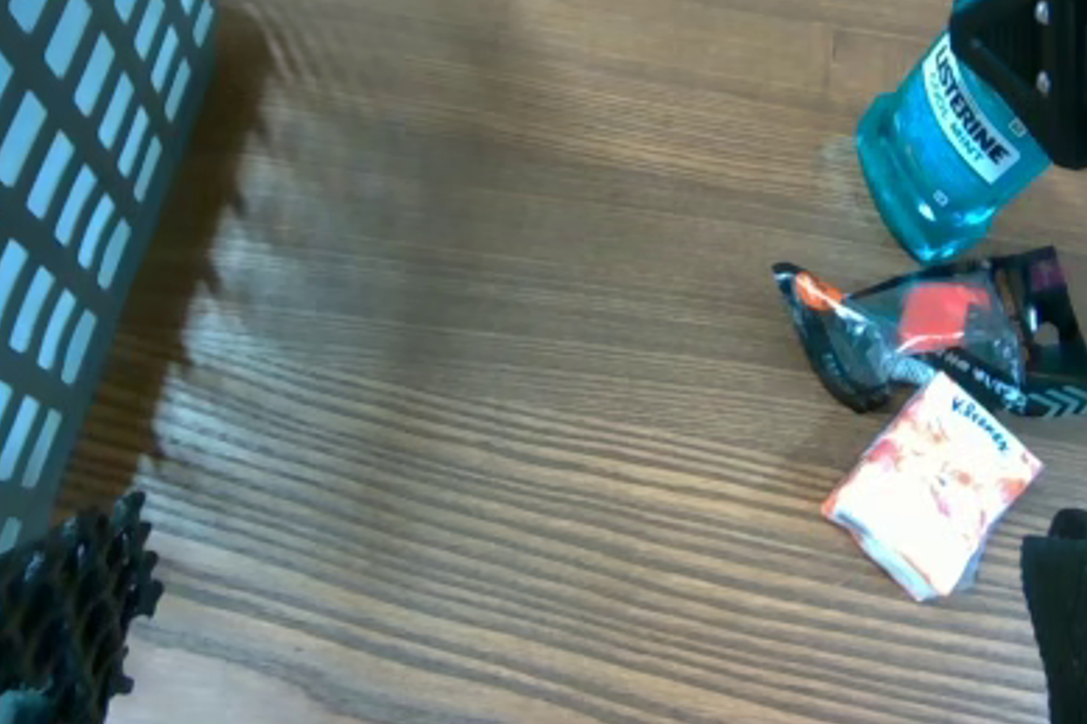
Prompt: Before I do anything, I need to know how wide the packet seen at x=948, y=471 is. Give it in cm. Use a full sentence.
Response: The real-world width of the packet seen at x=948, y=471 is close to 5.1 centimeters.

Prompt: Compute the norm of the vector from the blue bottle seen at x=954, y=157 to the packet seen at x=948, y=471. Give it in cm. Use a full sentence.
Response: The distance of the blue bottle seen at x=954, y=157 from the packet seen at x=948, y=471 is about 12.2 centimeters.

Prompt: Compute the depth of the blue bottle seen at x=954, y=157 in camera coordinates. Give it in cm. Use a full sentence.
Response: In this image, the depth of the blue bottle seen at x=954, y=157 is roughly 36.0 centimeters.

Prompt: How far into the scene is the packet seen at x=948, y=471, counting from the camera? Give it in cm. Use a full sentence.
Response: From the viewpoint of this photo, the packet seen at x=948, y=471 is 34.7 centimeters away.

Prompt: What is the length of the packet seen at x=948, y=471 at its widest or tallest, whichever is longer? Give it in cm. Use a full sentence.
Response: The physical length of the packet seen at x=948, y=471 comes to roughly 7.4 centimeters.

